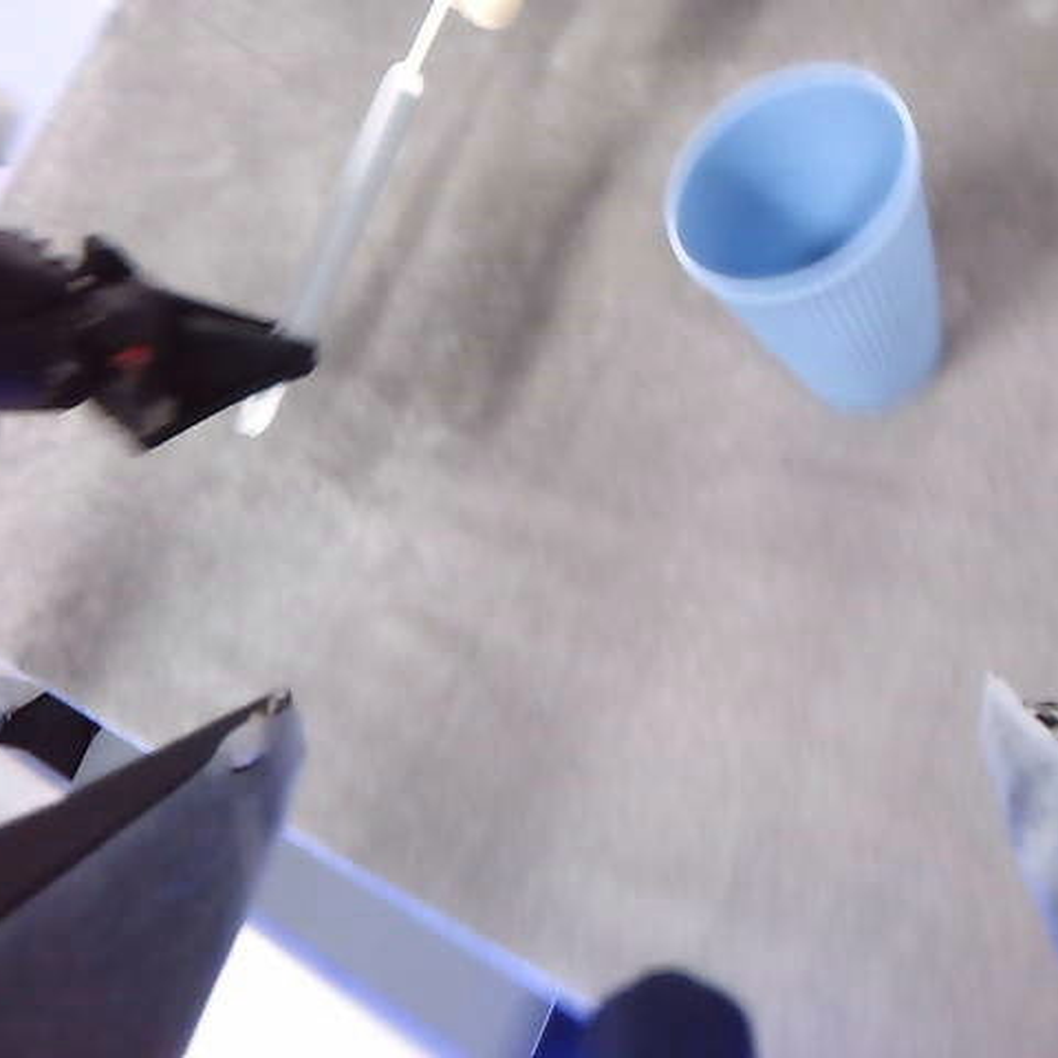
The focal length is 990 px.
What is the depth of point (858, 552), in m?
0.38
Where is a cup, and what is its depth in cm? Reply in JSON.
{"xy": [812, 232], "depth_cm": 38.4}
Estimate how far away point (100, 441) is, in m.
0.61
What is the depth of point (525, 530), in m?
0.45
